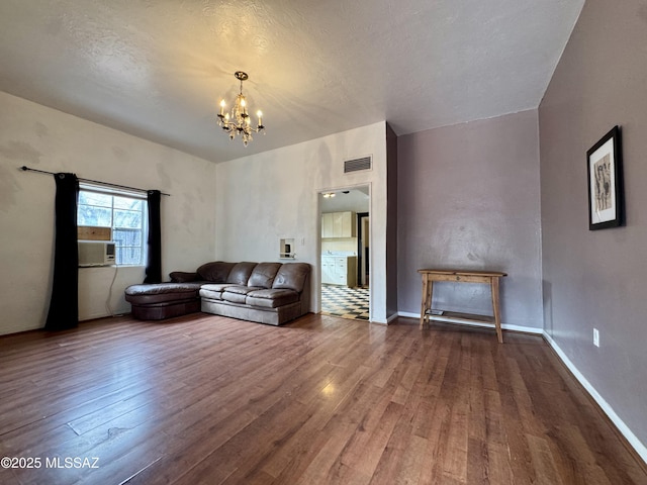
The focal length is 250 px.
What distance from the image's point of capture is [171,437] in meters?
1.47

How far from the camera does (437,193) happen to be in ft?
12.9

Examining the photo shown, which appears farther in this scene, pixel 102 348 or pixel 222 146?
pixel 222 146

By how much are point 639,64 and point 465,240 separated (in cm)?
258

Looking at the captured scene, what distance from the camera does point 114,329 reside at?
11.3 feet

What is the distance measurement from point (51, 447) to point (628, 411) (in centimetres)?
326

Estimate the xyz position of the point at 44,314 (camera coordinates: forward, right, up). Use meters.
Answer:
(3.46, -3.80, -0.99)

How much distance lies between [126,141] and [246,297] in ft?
11.0

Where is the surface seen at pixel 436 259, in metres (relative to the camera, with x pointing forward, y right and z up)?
(3.89, 1.73, -0.26)

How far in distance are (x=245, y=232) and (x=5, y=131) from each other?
3.38 m

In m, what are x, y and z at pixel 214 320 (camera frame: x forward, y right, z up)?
(3.92, -1.68, -1.21)

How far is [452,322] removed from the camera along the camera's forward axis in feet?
12.3

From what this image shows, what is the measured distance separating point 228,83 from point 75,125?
2.69 meters

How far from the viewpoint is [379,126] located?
381 centimetres

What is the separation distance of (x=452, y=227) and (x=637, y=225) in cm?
243

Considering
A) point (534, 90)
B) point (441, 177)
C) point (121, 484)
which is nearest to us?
point (121, 484)

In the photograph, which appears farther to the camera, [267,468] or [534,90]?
[534,90]

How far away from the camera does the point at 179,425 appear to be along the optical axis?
157 centimetres

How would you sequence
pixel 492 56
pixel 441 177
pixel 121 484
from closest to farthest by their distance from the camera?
pixel 121 484 < pixel 492 56 < pixel 441 177

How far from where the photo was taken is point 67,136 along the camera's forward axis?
3.64 metres

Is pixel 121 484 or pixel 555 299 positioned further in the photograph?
pixel 555 299

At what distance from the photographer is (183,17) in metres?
2.05

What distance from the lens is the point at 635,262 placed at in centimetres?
140
